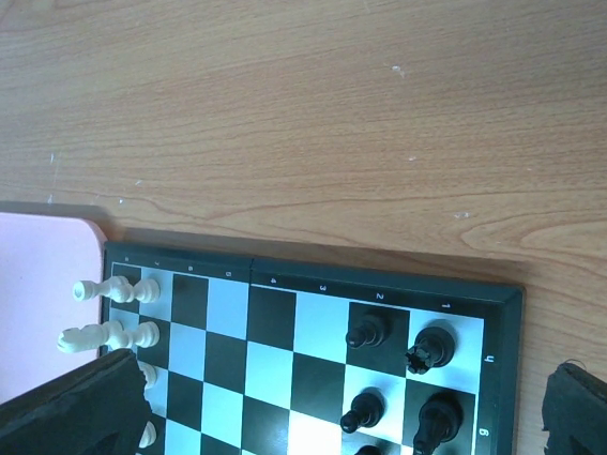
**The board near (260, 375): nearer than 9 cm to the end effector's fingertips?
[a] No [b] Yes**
a

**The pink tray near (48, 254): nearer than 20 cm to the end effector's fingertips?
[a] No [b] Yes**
a

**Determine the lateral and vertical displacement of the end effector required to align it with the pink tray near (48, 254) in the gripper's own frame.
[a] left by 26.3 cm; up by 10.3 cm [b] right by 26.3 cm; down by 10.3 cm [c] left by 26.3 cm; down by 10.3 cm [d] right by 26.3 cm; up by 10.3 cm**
c

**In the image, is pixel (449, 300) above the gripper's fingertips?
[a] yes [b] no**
a

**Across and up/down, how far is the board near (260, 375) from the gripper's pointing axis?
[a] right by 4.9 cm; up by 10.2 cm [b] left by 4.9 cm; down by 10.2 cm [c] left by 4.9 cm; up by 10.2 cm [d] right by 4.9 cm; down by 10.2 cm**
b

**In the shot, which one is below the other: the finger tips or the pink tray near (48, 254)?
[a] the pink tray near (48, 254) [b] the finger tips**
b

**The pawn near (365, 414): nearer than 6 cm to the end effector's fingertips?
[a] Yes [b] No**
b

